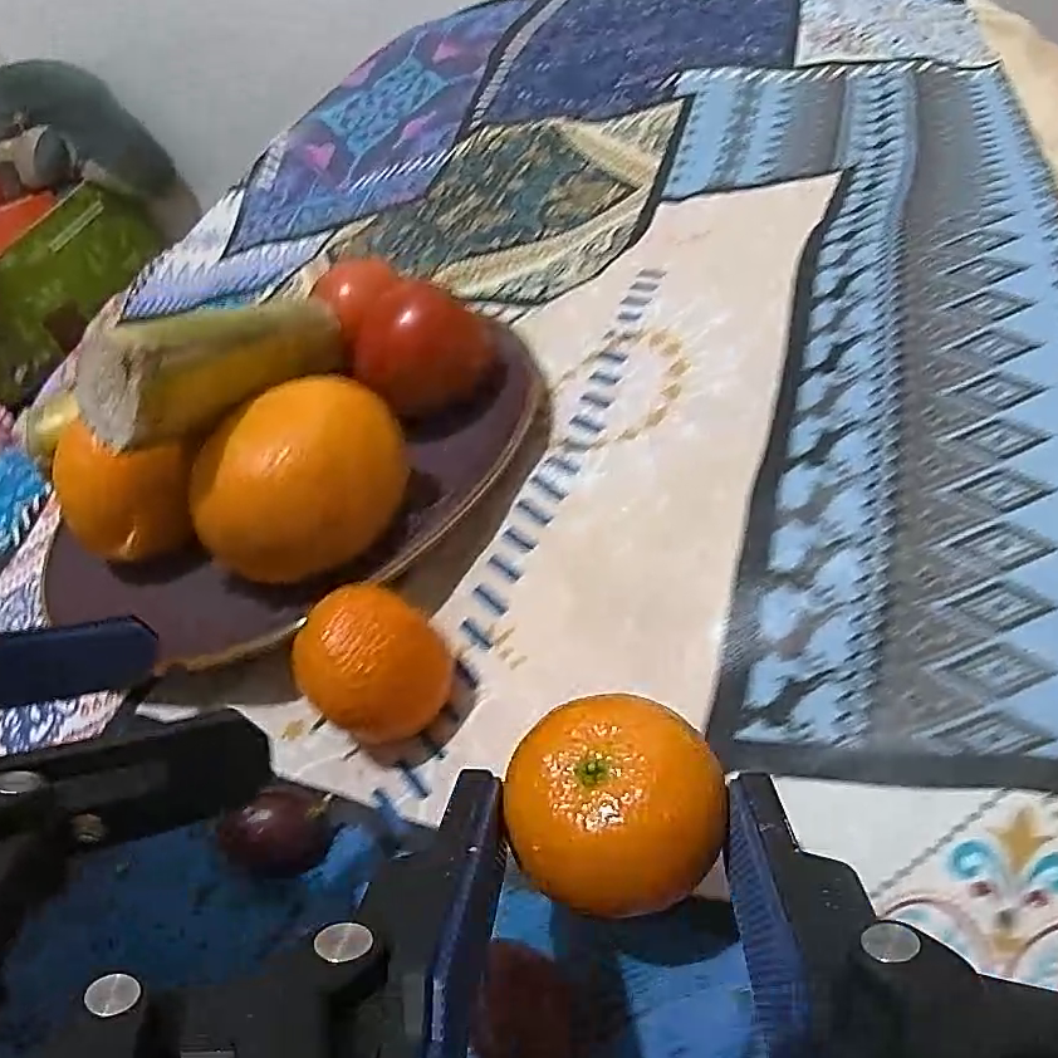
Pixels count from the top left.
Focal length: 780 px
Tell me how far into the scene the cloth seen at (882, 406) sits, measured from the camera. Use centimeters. The camera is 18 centimeters from the cloth seen at (882, 406).
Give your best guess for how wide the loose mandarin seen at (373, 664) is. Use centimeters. Close to 4 centimeters.
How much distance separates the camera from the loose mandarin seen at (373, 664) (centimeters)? Approximately 16 centimeters.
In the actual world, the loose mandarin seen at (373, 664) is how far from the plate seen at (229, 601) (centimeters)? It comes to 9 centimeters.
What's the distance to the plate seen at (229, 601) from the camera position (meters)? Its depth is about 0.22 meters.
